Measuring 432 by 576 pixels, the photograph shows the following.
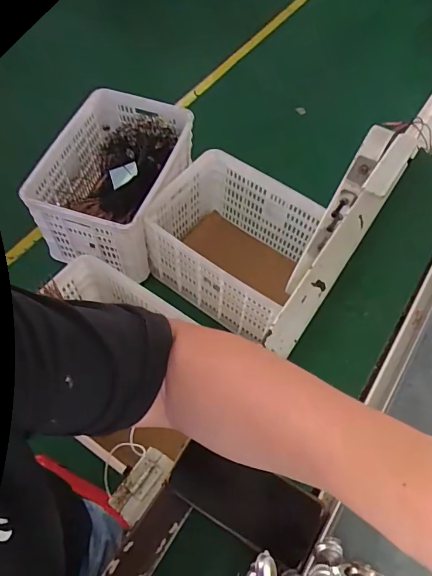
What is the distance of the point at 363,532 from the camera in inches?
17.24

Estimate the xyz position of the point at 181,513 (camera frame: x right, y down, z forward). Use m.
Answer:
(-0.037, 0.240, 0.455)

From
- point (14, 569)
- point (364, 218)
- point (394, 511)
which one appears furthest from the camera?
point (364, 218)

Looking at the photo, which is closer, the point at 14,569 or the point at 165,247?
the point at 14,569

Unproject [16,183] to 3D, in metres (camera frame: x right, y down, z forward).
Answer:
(-0.506, -0.264, 1.082)

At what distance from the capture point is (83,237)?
1.169 metres

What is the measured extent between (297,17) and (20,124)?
1.362 meters

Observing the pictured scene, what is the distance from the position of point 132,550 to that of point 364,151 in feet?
2.316

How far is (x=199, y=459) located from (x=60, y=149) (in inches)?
35.76

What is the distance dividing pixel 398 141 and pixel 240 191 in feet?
1.807

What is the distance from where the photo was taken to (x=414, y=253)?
2.119 feet

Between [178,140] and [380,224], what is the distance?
767 millimetres

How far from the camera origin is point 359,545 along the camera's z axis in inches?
17.21

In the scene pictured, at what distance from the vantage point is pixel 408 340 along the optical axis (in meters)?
0.568

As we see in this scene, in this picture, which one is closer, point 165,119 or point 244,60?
point 165,119

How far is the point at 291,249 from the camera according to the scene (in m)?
1.353

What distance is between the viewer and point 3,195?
3.552ft

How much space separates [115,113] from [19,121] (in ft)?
0.999

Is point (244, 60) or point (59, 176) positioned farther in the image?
point (244, 60)

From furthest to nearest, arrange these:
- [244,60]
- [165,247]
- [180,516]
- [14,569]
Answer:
[244,60] → [165,247] → [180,516] → [14,569]

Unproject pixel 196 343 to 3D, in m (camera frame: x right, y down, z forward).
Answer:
(-0.015, 0.041, 0.316)

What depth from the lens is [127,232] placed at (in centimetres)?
109.6

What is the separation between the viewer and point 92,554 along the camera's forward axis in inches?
21.06
